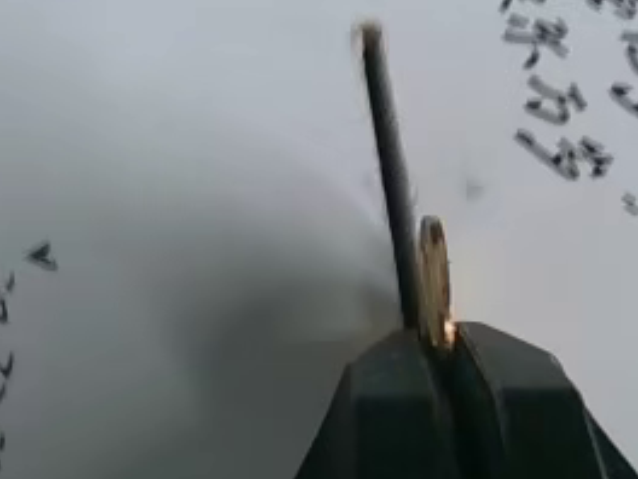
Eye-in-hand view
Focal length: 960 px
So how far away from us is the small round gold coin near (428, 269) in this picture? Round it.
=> Approximately 4 inches.
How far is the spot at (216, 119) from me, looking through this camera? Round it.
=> It's 5 inches away.
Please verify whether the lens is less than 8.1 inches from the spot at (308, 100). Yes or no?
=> Yes.
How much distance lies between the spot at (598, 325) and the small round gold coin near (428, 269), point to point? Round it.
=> That's roughly 1 inch.
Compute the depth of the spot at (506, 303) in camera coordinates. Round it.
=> Approximately 5 inches.
